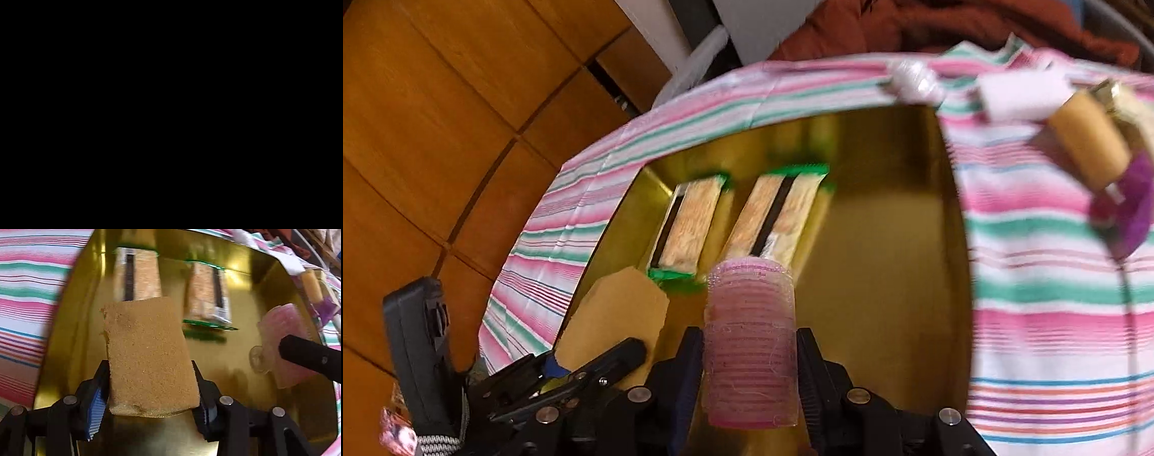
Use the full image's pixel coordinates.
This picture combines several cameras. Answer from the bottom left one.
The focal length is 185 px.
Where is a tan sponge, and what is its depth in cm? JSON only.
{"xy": [149, 355], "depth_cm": 9.4}
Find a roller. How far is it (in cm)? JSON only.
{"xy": [281, 321], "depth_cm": 11.8}
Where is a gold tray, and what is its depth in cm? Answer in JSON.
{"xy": [257, 262], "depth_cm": 24.3}
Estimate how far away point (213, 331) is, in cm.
19.7
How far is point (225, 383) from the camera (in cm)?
16.4
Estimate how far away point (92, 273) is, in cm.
20.6
